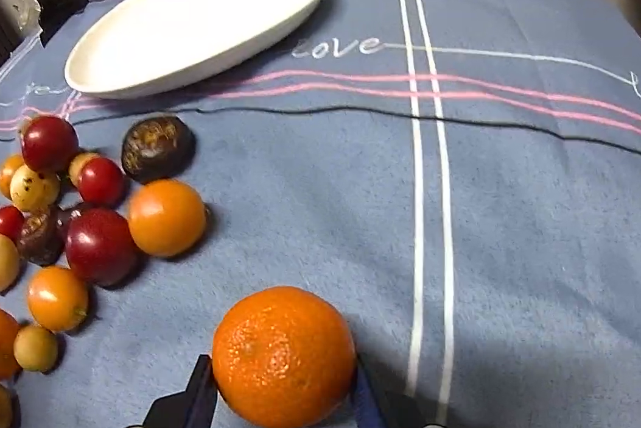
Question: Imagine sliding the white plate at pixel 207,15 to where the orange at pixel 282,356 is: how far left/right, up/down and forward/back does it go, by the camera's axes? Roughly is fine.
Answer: right by 75 millimetres, down by 270 millimetres, back by 199 millimetres

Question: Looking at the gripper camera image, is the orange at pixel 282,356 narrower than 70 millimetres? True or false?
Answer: true

